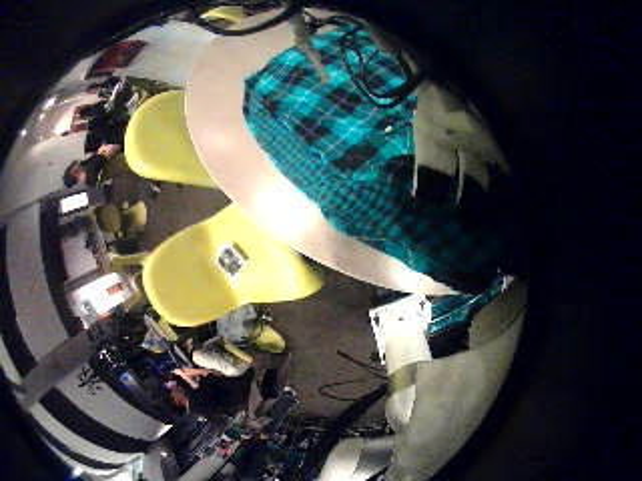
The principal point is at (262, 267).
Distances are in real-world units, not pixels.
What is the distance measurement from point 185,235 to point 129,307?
2.766 metres

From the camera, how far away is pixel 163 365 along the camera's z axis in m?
1.141

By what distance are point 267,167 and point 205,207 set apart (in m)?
1.352

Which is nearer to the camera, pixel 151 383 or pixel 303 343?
pixel 303 343

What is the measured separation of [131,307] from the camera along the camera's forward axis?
2.217 m

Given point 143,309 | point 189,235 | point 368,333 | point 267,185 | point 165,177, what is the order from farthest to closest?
point 143,309, point 368,333, point 189,235, point 165,177, point 267,185

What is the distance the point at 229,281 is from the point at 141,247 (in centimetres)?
292.2

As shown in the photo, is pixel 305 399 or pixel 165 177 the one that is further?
pixel 305 399

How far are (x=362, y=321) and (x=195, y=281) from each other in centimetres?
119.1

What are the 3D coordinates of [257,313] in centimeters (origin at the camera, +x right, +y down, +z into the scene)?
(-3.0, 45.7, 142.3)

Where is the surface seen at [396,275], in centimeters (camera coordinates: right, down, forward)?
(20.4, 1.3, 17.8)

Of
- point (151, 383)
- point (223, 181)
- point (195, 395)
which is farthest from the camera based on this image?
point (151, 383)

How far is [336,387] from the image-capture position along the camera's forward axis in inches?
51.42

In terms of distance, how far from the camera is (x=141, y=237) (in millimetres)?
2421

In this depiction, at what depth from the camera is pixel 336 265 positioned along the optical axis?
0.221 meters

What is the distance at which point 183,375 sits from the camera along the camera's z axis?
1203mm

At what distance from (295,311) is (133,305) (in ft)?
9.552

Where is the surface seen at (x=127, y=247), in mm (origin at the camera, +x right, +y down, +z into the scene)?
(-2854, -415, 2530)

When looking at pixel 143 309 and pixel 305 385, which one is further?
pixel 143 309

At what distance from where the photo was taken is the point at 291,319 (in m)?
1.303

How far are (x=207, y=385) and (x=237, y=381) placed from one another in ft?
0.766

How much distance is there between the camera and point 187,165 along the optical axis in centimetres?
36.9

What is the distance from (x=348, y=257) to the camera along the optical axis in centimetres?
20.8
